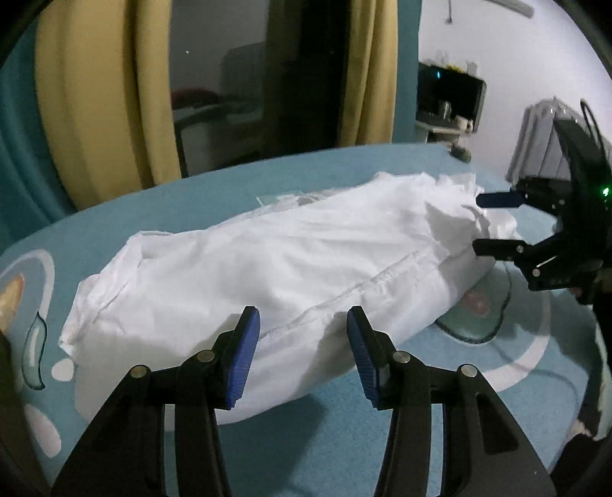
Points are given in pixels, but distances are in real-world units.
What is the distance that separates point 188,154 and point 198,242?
63.4 centimetres

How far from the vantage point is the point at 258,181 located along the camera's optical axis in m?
0.326

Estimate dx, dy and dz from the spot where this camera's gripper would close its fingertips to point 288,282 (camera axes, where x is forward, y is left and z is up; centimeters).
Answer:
(0.5, 0.9, 1.6)

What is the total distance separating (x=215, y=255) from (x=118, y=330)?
0.090 meters

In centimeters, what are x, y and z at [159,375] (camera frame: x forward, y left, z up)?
(6.3, 5.1, -4.4)

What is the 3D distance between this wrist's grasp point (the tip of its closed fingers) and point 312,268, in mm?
28

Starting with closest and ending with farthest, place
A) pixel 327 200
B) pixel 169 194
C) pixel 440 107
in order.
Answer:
pixel 327 200
pixel 169 194
pixel 440 107

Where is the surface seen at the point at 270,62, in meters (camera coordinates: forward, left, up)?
(0.673, 0.126, 0.710)

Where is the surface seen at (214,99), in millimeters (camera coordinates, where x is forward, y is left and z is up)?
(614, 289, 489)

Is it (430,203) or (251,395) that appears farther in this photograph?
(430,203)

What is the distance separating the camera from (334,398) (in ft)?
0.404

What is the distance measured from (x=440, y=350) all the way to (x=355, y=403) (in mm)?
76

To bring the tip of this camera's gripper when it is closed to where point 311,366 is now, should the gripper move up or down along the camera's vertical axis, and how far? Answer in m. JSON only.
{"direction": "down", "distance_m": 0.024}

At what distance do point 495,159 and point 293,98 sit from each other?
1.611 meters

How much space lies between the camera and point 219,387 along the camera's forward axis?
6.1cm

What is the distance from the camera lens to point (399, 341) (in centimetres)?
12.8

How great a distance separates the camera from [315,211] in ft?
0.634

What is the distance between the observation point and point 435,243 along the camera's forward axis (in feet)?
0.548

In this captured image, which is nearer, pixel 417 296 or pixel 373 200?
pixel 417 296

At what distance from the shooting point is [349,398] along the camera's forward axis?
0.402 ft

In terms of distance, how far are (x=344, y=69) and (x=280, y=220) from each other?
84.8cm

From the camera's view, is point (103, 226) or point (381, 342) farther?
point (103, 226)

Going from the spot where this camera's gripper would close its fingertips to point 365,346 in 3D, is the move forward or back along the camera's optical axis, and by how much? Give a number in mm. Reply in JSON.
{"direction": "back", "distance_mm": 49}

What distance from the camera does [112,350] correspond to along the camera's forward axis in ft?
0.344

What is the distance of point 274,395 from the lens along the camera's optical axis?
0.102m

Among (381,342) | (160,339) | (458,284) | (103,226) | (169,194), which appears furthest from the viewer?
(169,194)

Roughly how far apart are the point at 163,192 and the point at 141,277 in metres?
0.205
